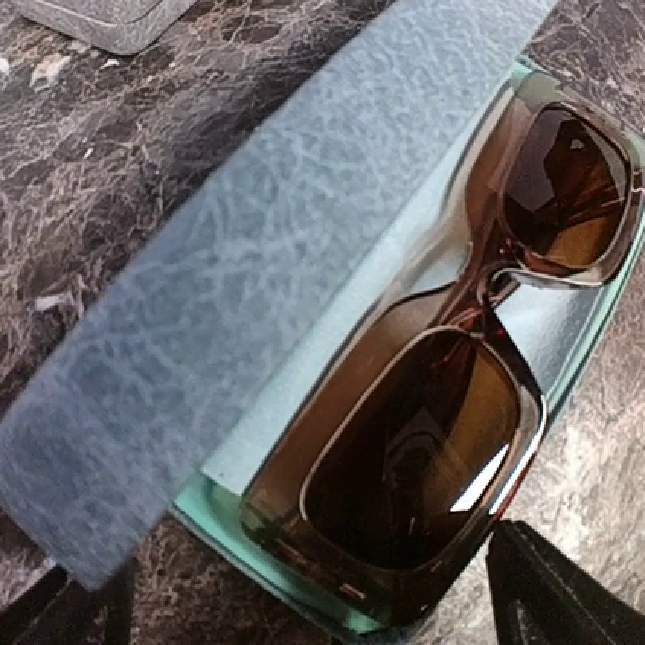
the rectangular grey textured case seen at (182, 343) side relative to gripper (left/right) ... Left
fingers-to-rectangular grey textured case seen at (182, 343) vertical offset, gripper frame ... 0.064 meters up
